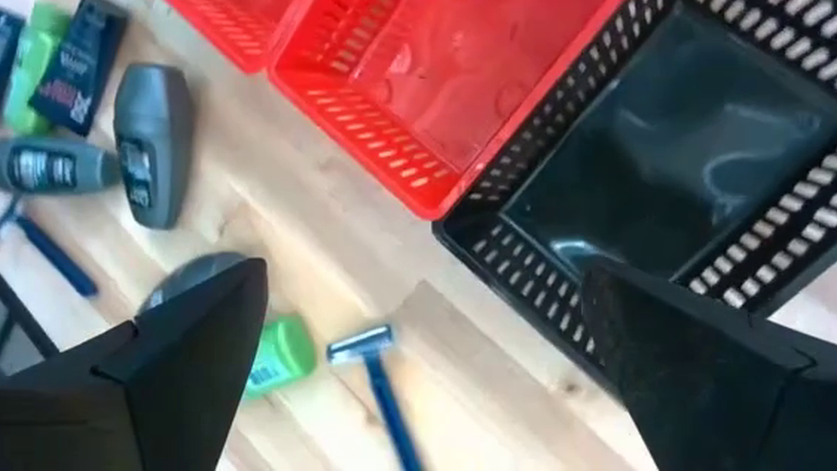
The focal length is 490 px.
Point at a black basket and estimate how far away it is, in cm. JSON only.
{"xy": [680, 164], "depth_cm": 21.6}
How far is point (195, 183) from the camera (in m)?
0.333
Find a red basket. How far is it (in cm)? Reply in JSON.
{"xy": [442, 18], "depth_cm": 25.3}
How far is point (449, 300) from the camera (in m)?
0.266
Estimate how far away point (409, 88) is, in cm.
26.3
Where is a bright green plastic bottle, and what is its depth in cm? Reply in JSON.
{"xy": [42, 34], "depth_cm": 35.0}
